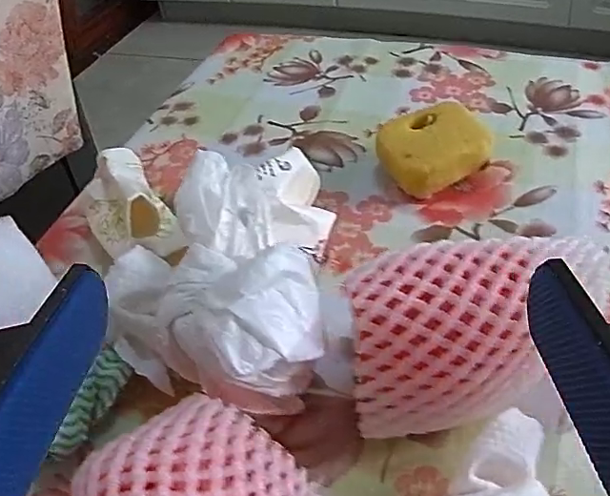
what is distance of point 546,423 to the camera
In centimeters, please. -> Estimated at 25.3 centimeters.
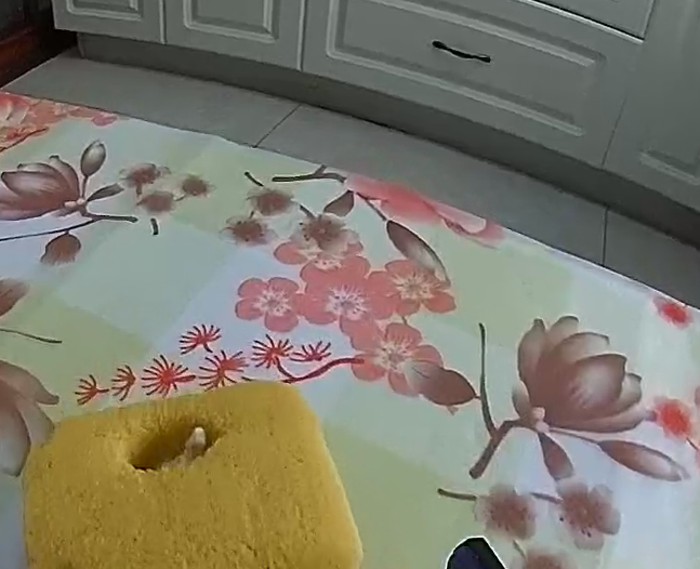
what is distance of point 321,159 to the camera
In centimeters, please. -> Estimated at 146.6 centimeters.
